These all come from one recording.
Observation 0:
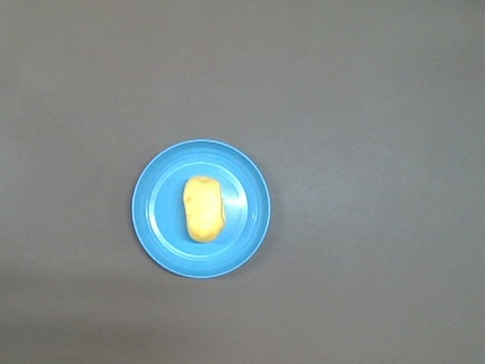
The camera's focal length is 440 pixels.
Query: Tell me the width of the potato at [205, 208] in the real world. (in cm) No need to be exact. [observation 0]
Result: 5
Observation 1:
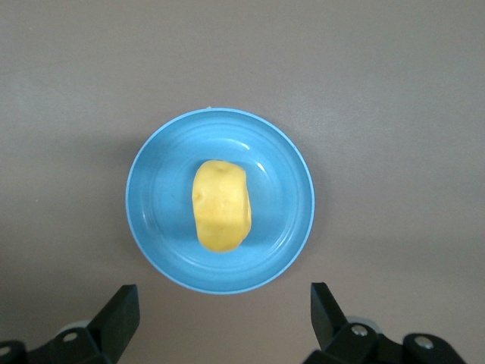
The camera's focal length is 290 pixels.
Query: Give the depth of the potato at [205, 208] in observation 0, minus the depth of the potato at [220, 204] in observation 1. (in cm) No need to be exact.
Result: 32
